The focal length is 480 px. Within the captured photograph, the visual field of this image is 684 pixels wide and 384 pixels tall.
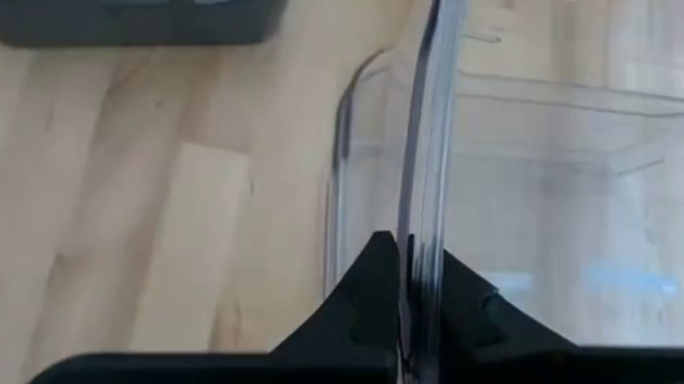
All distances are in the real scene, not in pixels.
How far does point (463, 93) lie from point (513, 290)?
14.9 centimetres

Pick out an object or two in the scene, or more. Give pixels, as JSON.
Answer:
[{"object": "clear basket", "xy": [582, 195]}]

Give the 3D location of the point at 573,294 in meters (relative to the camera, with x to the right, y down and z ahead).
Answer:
(0.174, 0.076, 0.355)

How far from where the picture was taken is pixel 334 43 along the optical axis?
33.7 cm

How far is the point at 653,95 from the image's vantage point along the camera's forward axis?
38.8 centimetres

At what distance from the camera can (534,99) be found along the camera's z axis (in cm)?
36.6

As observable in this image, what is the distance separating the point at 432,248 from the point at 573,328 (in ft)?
1.036

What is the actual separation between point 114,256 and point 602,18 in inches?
16.28

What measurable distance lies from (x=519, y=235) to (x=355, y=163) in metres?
0.135

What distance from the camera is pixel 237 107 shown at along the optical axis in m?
0.319

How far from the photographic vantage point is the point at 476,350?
5.9 centimetres

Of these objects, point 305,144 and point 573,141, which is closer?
point 305,144

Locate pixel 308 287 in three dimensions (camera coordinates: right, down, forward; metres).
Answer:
(-0.021, 0.060, 0.309)

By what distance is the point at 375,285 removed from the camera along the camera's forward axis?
0.078 m

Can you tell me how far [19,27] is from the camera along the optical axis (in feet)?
0.877

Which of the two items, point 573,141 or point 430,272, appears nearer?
point 430,272

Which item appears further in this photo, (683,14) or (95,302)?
(683,14)

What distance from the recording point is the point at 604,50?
0.384 m
